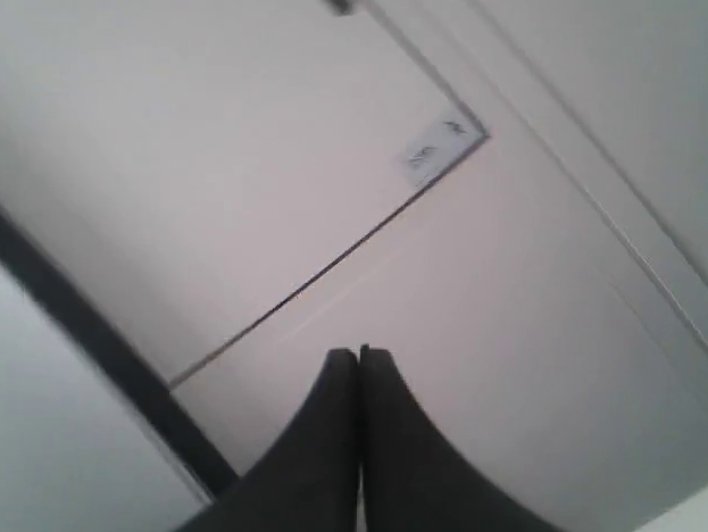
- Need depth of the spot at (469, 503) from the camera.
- Around 67 millimetres
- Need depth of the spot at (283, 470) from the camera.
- Around 75 millimetres
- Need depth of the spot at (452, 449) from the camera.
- Around 79 millimetres
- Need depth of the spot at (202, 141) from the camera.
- Around 637 millimetres
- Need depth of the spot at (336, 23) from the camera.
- Around 616 millimetres
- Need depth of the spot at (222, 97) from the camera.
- Around 629 millimetres
